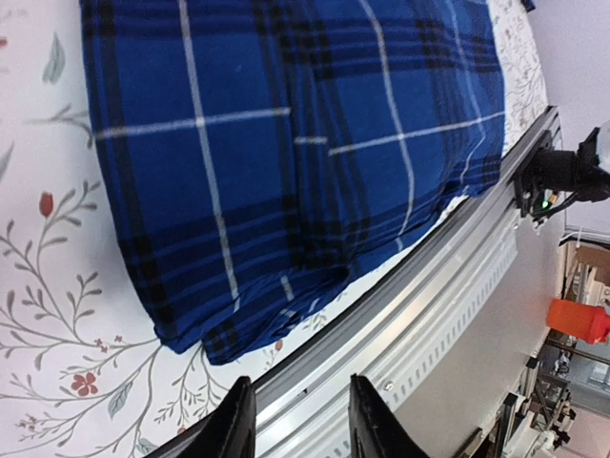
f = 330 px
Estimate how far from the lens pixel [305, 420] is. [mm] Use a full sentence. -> From the viewpoint of this photo, pixel [305, 420] is 218 mm away.
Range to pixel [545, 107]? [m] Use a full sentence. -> The camera is separated from pixel [545, 107] by 0.437 m.
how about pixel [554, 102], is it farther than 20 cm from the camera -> yep
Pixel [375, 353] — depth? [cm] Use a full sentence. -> The z-distance from the camera to pixel [375, 353] is 24.9 cm.
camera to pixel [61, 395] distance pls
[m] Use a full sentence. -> The z-distance from the camera to pixel [61, 395] is 0.126 m.
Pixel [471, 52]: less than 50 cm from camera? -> yep
